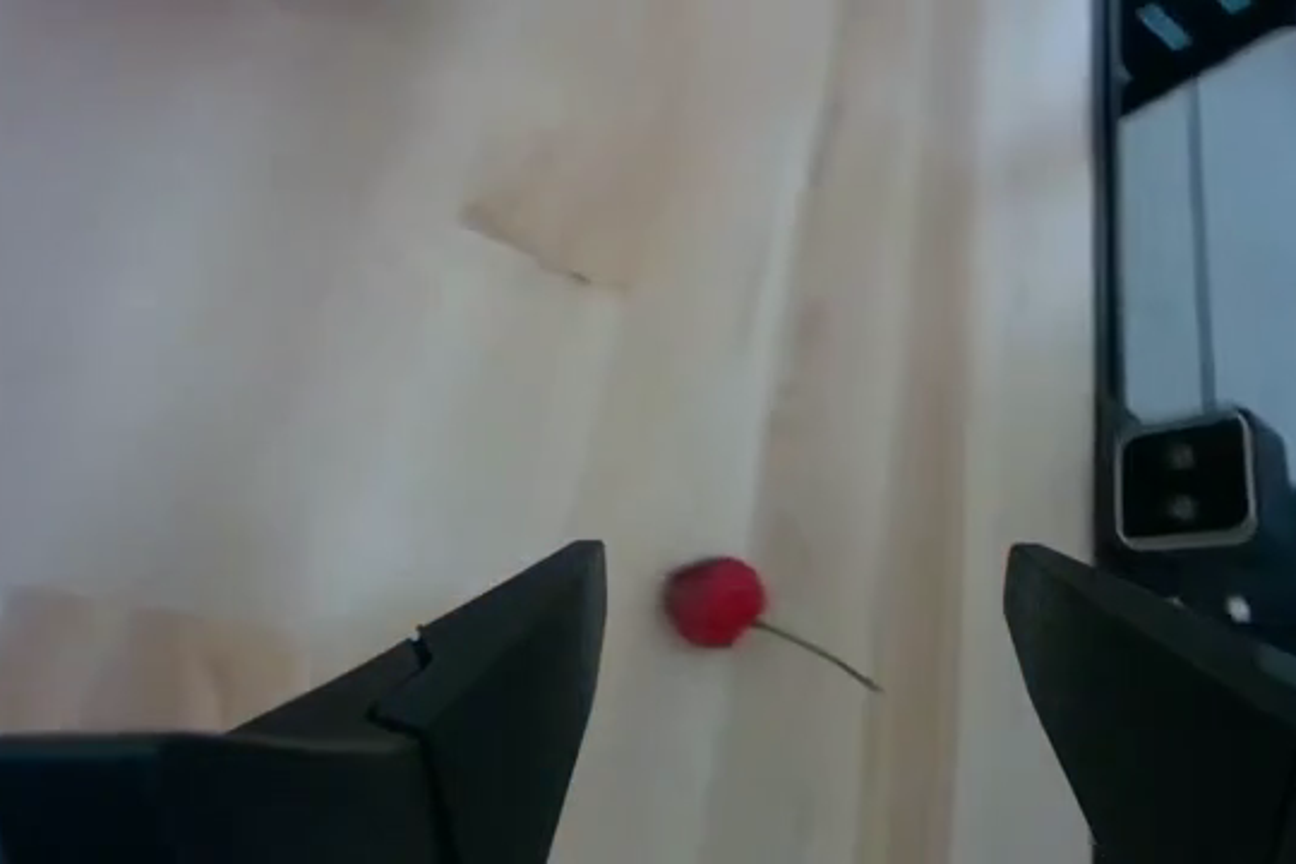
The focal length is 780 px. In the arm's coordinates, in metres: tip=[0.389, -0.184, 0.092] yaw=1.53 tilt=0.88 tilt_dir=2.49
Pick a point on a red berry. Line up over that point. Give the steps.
Red berry: pixel (714, 591)
Spot straight below the gripper: (579, 622)
Gap right in the picture ≈ 0.025 m
Gap up in the picture ≈ 0.007 m
Picture right, in the arm's axes = (cos(yaw), sin(yaw)) = (cos(1.53), sin(1.53)) = (0.041, 0.999)
Picture up, in the arm's axes = (-sin(yaw), cos(yaw)) = (-0.999, 0.041)
Move = gap right · picture right + gap up · picture up = 0.025 · (0.041, 0.999) + 0.007 · (-0.999, 0.041) = (-0.006, 0.025) m
Goal = tip + move = (0.389, -0.184) + (-0.006, 0.025) = (0.383, -0.159) m
Length of the move = √((-0.006)² + 0.025²) = 0.026 m
Lined up before the move (within 0.02 m)? 0.026 ≥ 0.02, so no
